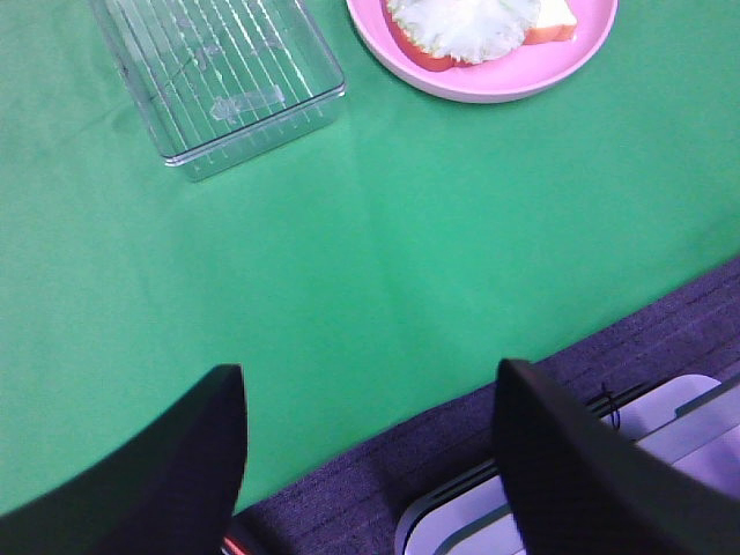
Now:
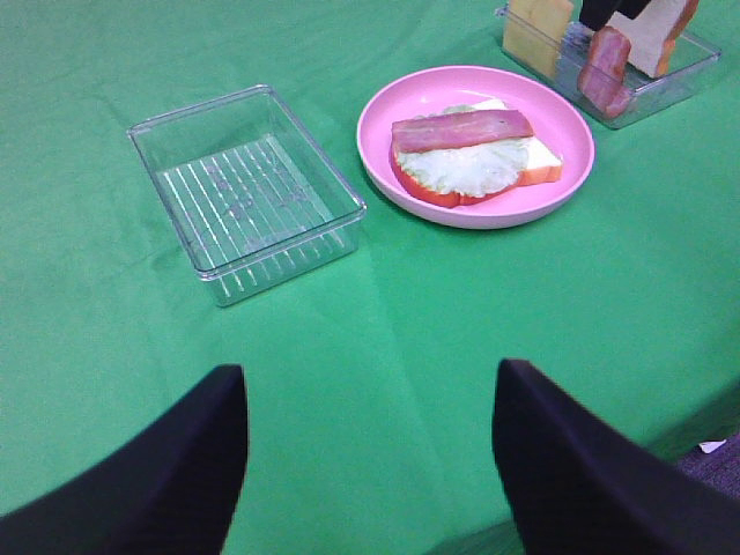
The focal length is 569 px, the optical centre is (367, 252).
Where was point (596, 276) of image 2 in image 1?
[586, 164]
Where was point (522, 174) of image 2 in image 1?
[529, 32]
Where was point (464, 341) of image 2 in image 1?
[441, 232]
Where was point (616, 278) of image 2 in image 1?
[607, 166]
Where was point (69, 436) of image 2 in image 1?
[51, 313]
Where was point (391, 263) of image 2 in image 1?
[374, 137]
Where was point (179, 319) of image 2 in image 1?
[149, 193]
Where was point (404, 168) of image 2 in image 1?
[395, 17]
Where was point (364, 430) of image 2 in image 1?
[337, 319]
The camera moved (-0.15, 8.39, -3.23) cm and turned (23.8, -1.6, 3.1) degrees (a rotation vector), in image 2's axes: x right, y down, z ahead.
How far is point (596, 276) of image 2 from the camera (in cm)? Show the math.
Match in image 1: (586, 164)
Lens distortion: small
With the camera's turn undone = (586, 164) rotated by (-23.8, 1.6, -3.1) degrees = (610, 392)
Parallax in y = 392 - 276 = 116 px
Pixels from centre = 392 - 252 = 140 px
Depth = (focal length · move down - pixels from centre · move ahead) / parallax = (569 · 8.39 - 140 · (-3.23)) / 116 = (4773.91 - (-452.2)) / 116 = 5226.11 / 116 = 45.1 cm
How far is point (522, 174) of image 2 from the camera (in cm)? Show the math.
Match in image 1: (529, 32)
Lens distortion: small
With the camera's turn undone = (529, 32) rotated by (-23.8, 1.6, -3.1) degrees = (529, 269)
Parallax in y = 269 - 174 = 95 px
Pixels from centre = 269 - 252 = 17 px
Depth = (focal length · move down - pixels from centre · move ahead) / parallax = (569 · 8.39 - 17 · (-3.23)) / 95 = (4773.91 - (-54.91)) / 95 = 4828.82 / 95 = 50.8 cm
